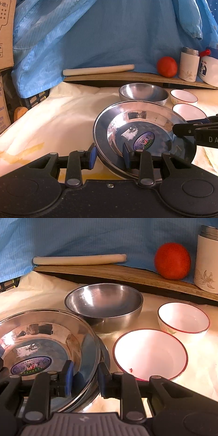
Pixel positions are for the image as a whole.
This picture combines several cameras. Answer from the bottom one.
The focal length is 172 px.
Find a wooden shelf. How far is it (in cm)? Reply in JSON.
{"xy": [129, 274], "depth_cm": 31.3}
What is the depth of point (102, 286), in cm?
30.9
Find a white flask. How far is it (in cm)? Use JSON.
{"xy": [213, 259], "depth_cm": 20.1}
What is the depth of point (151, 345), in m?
0.208
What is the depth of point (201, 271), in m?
0.229
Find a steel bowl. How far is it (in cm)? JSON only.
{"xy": [104, 302], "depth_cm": 30.1}
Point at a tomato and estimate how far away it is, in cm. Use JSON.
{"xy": [172, 260], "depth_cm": 25.6}
